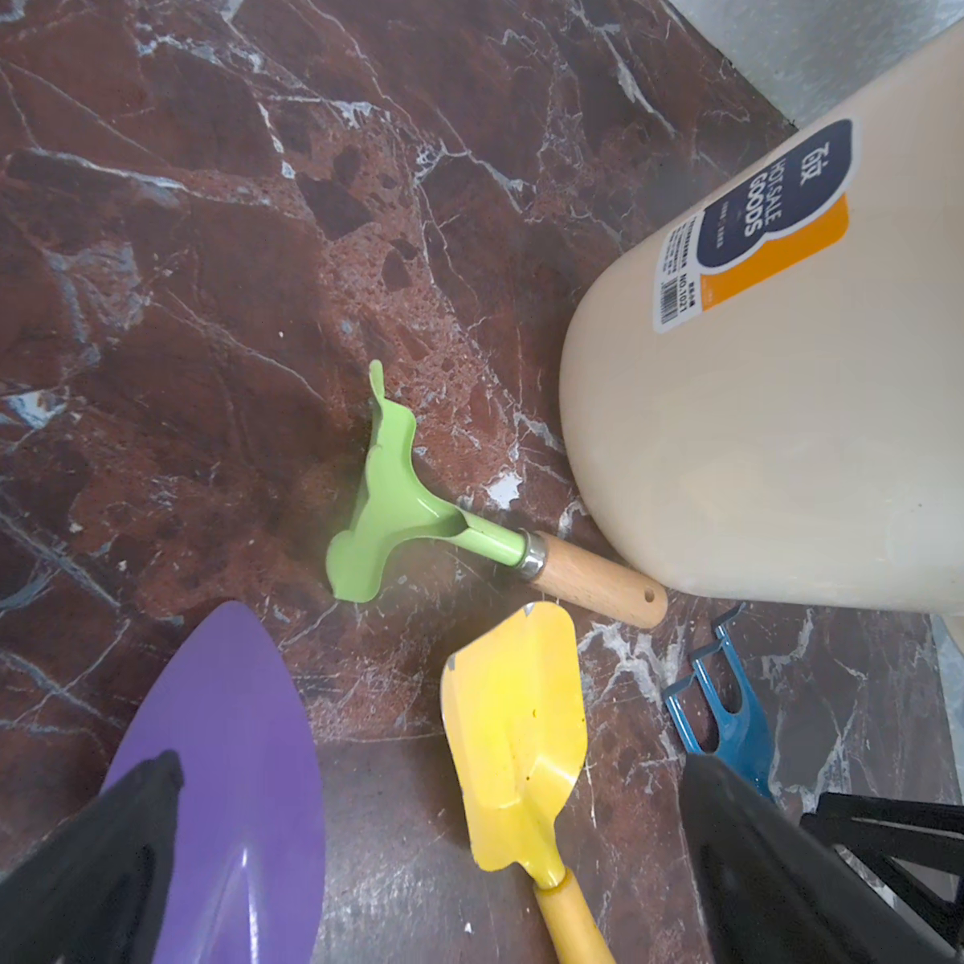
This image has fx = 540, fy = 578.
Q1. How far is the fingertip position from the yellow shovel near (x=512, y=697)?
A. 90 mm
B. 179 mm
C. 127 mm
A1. C. 127 mm

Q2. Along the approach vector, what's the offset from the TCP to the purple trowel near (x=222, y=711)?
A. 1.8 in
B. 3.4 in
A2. A. 1.8 in

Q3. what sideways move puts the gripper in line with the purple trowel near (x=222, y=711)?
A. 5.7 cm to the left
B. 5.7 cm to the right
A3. A. 5.7 cm to the left

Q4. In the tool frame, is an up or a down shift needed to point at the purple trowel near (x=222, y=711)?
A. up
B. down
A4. B. down

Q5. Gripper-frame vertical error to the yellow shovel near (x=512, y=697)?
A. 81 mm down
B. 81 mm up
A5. A. 81 mm down

